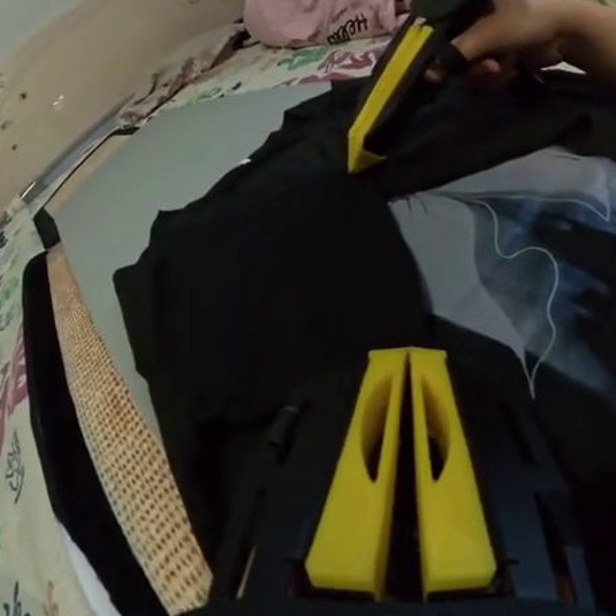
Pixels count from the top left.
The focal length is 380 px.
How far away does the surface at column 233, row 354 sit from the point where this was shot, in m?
The depth is 0.338 meters.
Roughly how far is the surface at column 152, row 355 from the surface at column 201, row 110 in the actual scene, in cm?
It comes to 99.2 centimeters.
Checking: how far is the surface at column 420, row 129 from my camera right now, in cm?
The surface at column 420, row 129 sits about 43.6 centimeters away.
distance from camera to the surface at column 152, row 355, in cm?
37.8 centimeters.
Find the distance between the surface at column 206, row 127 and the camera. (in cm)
Depth: 91.8 centimeters.
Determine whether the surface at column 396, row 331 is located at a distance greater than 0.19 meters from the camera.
Yes.
